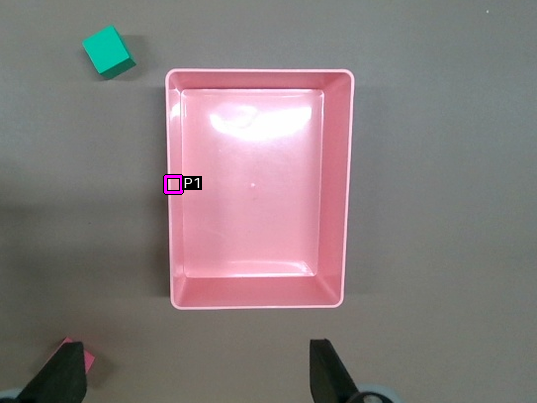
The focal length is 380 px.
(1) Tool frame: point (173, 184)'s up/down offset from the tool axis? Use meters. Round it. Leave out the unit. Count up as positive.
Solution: +0.05
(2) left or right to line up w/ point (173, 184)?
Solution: left
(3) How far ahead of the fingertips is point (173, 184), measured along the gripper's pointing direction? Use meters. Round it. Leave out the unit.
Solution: 0.38
